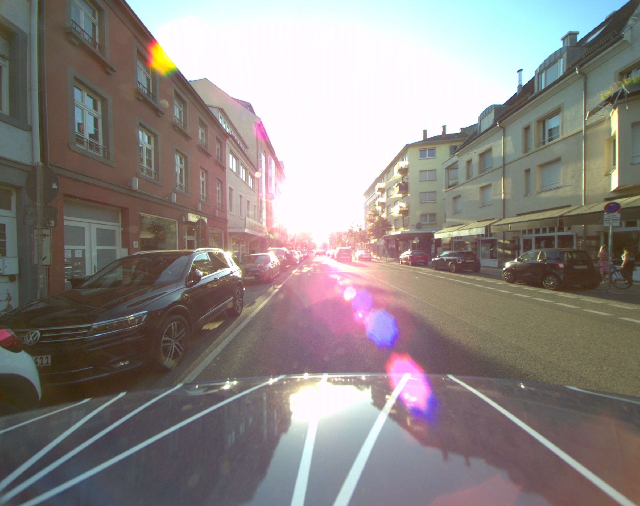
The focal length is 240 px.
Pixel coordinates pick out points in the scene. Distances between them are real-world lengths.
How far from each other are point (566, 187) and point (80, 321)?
755 inches

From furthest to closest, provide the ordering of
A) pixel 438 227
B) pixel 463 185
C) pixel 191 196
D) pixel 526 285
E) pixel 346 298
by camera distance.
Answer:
pixel 438 227, pixel 463 185, pixel 191 196, pixel 526 285, pixel 346 298

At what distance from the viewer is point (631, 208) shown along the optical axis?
1002 cm

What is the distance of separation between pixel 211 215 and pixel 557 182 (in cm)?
2035

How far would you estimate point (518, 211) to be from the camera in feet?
51.6

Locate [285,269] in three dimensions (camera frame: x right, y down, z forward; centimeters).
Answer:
(-245, 122, 1741)

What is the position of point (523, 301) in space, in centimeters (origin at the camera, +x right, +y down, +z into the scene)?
(644, 152, 750)

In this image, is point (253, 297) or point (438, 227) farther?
point (438, 227)

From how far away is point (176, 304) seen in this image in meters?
3.50

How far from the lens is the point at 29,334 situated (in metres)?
2.58

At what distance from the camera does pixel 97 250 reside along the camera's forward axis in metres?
7.78

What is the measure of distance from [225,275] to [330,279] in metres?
8.01

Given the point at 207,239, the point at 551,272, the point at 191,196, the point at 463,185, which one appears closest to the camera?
the point at 551,272

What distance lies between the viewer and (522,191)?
15376mm

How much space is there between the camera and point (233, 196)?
1934cm

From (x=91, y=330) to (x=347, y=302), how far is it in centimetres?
586

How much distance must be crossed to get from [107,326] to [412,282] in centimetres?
1097

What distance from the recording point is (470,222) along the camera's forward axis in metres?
20.7

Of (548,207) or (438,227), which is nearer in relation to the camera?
(548,207)

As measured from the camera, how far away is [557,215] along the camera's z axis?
1341 centimetres

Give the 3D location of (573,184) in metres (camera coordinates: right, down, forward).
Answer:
(13.22, -3.58, 12.27)

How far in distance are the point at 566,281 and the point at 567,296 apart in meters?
0.53
